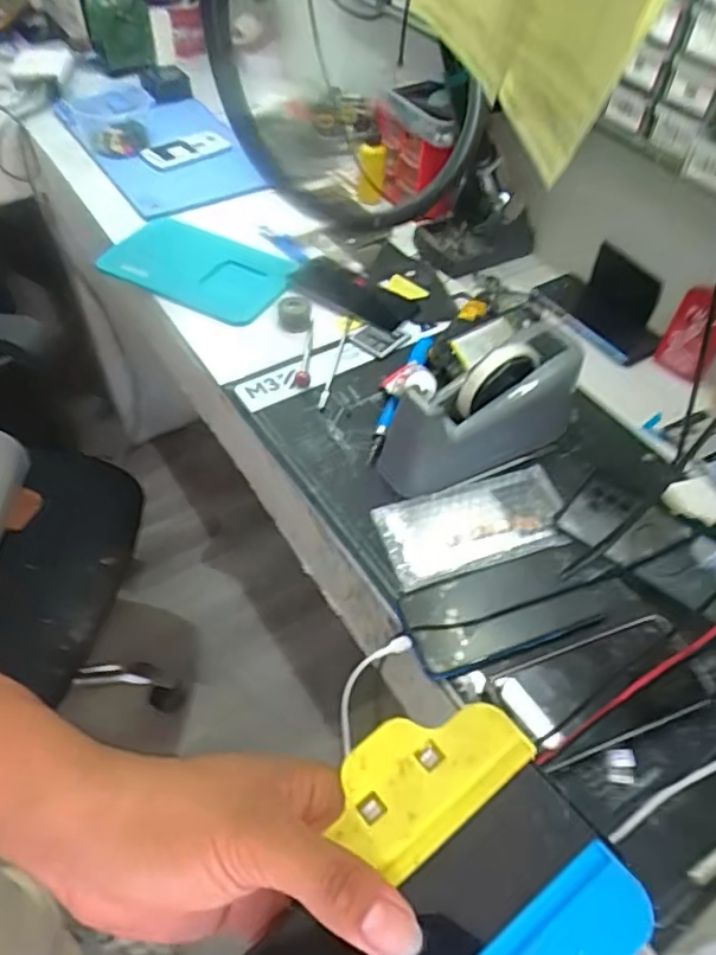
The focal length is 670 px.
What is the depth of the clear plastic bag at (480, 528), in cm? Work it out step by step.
Edge pixels: (386, 553), (560, 498)
Actual size across the view ≈ 17.0 cm
Size in the image = √((560 - 386)² + (553 - 498)²) = 182 px
Depth = focal length · actual size / size in the image = 670 · 17.0 / 182 = 62.6 cm
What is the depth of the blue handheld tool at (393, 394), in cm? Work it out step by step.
Edge pixels: (432, 333), (370, 463)
Actual size across the view ≈ 15.6 cm
Size in the image = √((432 - 370)² + (463 - 333)²) = 144 px
Depth = focal length · actual size / size in the image = 670 · 15.6 / 144 = 72.6 cm
